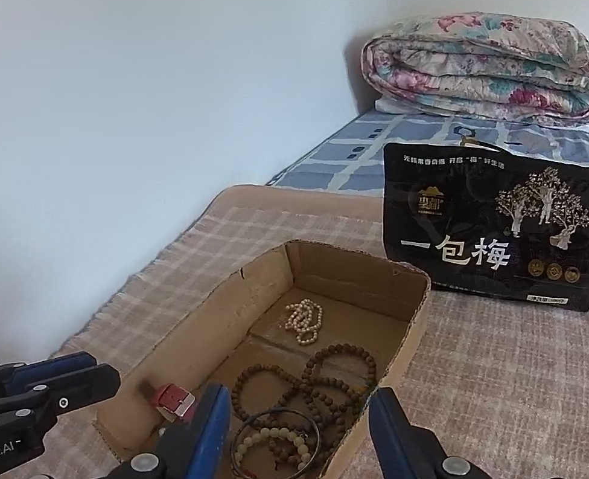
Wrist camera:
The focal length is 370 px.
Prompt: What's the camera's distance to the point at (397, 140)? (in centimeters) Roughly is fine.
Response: Around 85 centimeters.

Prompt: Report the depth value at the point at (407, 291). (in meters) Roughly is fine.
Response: About 0.32 meters.

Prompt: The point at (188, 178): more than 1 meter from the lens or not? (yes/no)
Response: No

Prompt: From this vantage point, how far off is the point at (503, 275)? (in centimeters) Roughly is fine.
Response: Roughly 32 centimeters from the viewpoint.

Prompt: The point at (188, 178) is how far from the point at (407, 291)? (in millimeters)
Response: I'd say 414 millimeters.

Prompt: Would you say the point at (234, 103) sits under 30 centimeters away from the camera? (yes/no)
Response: No

